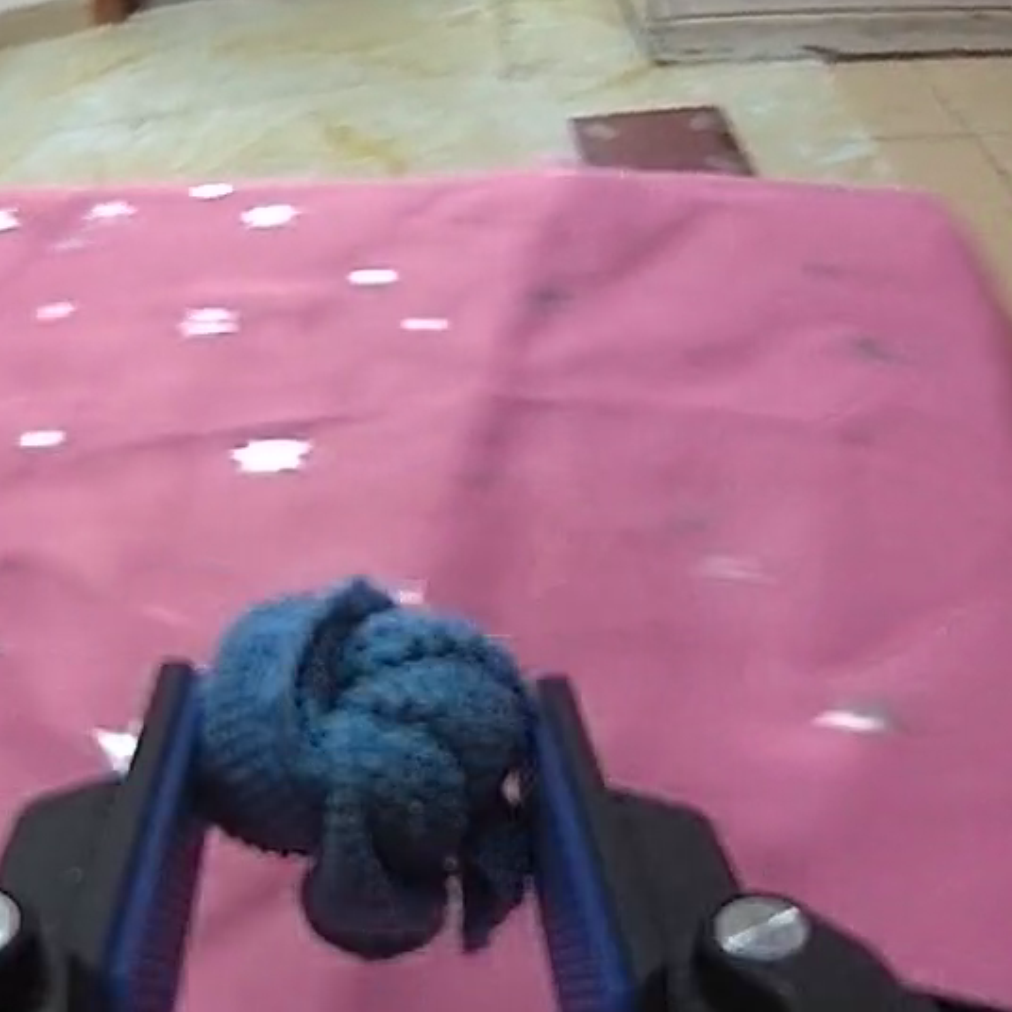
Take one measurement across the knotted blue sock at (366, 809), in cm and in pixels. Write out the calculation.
Actual size: about 3.8 cm
Opposite edges: (366, 582), (366, 958)
Apparent size = 958 - 582 = 376 px
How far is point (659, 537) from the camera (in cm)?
21.3
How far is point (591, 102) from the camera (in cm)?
189.8
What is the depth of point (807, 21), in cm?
187.1
